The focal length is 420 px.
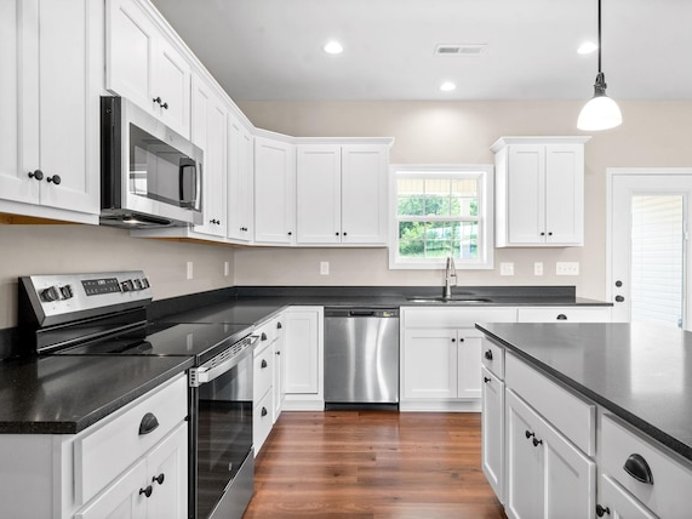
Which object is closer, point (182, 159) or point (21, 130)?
point (21, 130)

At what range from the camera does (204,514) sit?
60.6 inches

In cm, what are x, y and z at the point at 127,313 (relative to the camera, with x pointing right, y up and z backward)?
(-108, -27, -210)

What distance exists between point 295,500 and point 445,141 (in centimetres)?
322

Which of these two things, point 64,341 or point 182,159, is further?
point 182,159

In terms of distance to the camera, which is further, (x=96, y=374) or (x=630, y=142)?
(x=630, y=142)

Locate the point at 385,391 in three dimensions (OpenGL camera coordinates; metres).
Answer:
(0.33, -1.07, -3.39)

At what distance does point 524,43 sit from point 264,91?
2.17 m

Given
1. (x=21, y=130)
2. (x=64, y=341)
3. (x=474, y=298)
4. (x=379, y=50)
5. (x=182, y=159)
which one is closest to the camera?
(x=21, y=130)

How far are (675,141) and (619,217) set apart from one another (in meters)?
0.90

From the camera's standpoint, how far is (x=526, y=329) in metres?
2.04

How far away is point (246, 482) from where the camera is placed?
6.84 ft

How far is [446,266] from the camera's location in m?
3.94

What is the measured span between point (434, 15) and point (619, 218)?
269cm

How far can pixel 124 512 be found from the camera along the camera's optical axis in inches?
43.0

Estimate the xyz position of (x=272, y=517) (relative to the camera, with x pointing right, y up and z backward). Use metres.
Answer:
(-0.36, -1.25, -2.04)

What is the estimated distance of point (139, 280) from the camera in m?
2.25

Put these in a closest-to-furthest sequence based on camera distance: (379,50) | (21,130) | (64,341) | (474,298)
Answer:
(21,130)
(64,341)
(379,50)
(474,298)

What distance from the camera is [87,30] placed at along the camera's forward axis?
1.45 metres

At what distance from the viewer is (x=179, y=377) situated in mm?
1408

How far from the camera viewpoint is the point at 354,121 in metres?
3.99

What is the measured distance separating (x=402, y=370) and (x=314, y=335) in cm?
78

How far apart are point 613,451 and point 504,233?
2831 mm
